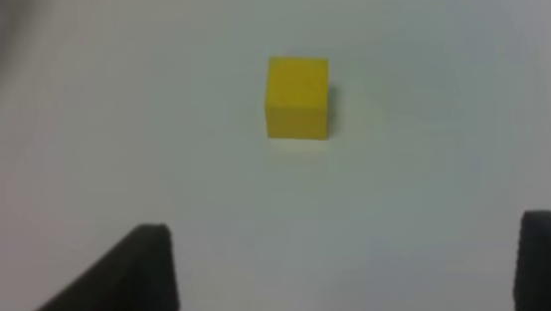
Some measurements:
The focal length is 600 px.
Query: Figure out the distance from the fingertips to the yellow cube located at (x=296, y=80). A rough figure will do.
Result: Around 0.27 meters to the yellow cube located at (x=296, y=80).
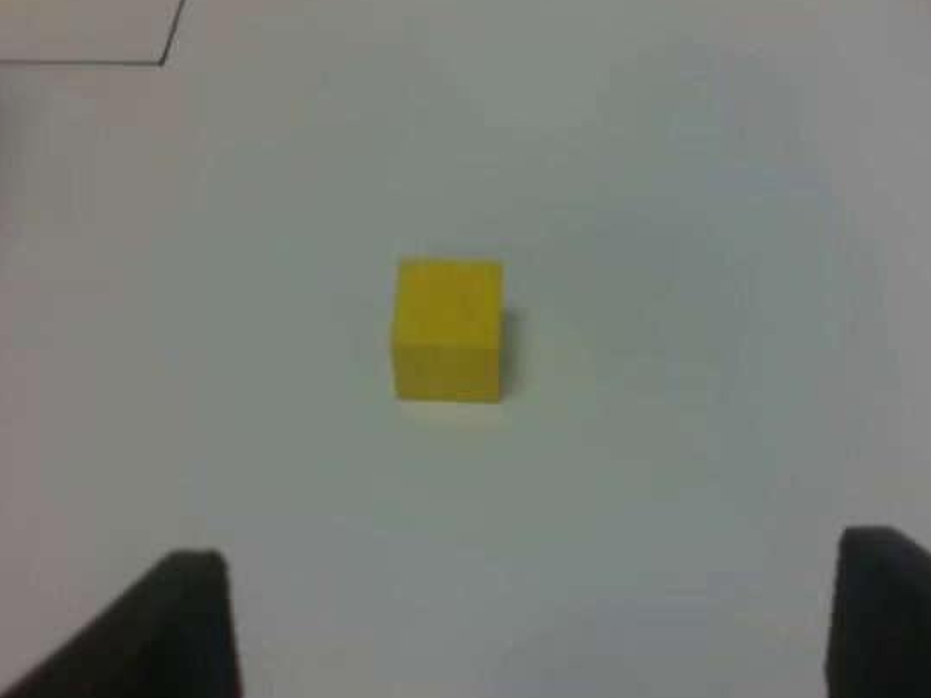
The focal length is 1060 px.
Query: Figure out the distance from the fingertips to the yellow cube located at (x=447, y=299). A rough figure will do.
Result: Around 0.27 meters to the yellow cube located at (x=447, y=299).
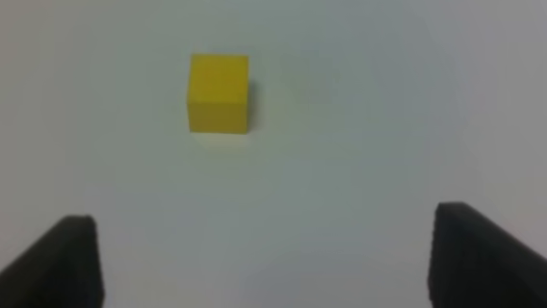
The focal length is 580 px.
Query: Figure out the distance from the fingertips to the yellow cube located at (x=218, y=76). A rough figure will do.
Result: Around 0.27 meters to the yellow cube located at (x=218, y=76).
